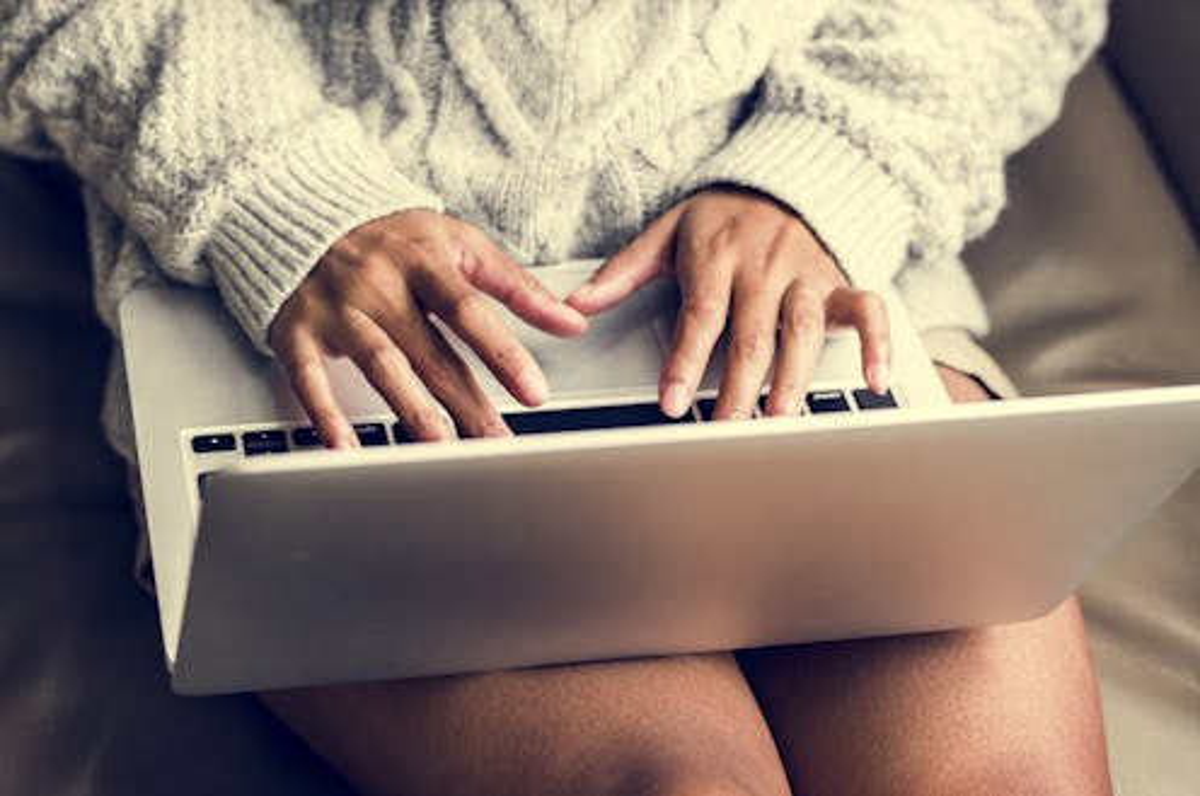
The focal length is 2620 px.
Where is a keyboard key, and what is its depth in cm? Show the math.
Location: (589, 419)
Opposite edges: (506, 422), (688, 417)
Size in pixels = √((688 - 506)² + (422 - 417)²) = 182 px
Actual size ≈ 7.0 cm
Depth = focal length × actual size / size in pixels = 2620 × 7.0 / 182 = 100.8 cm
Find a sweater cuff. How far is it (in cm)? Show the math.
Location: (301, 216)
Opposite edges: (221, 291), (376, 143)
Size in pixels = √((376 - 221)² + (291 - 143)²) = 214 px
Actual size ≈ 8.4 cm
Depth = focal length × actual size / size in pixels = 2620 × 8.4 / 214 = 102.8 cm
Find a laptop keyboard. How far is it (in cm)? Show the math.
Location: (514, 422)
Opposite edges: (189, 441), (896, 398)
Size in pixels = √((896 - 189)² + (441 - 398)²) = 708 px
Actual size ≈ 27.0 cm
Depth = focal length × actual size / size in pixels = 2620 × 27.0 / 708 = 99.9 cm
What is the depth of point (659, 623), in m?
0.957
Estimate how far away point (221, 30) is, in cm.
105.5
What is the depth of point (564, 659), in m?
0.981
